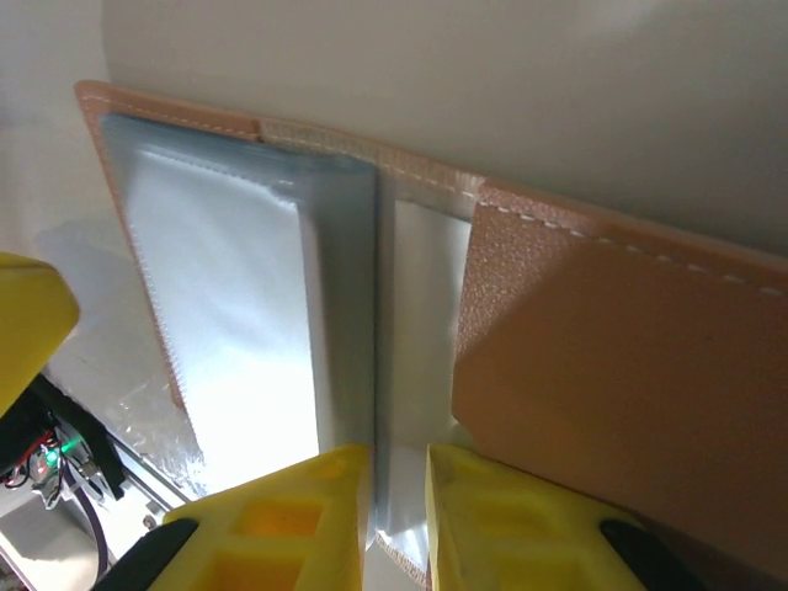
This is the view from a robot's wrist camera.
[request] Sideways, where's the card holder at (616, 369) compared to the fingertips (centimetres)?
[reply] Estimate: 2.7 centimetres right.
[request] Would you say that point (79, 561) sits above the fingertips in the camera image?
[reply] No.
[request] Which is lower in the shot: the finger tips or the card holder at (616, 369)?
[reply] The finger tips are lower in the shot.
